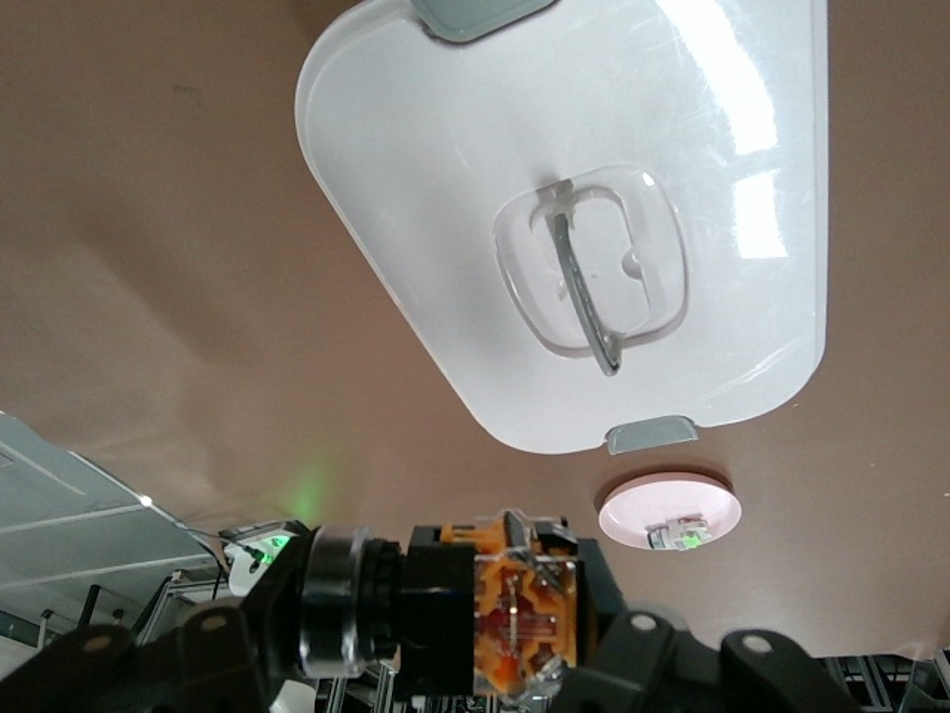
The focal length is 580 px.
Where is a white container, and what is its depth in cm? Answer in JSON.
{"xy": [661, 125], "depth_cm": 25.8}
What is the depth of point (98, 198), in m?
0.485
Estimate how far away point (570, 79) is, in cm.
24.5
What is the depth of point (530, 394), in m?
0.401
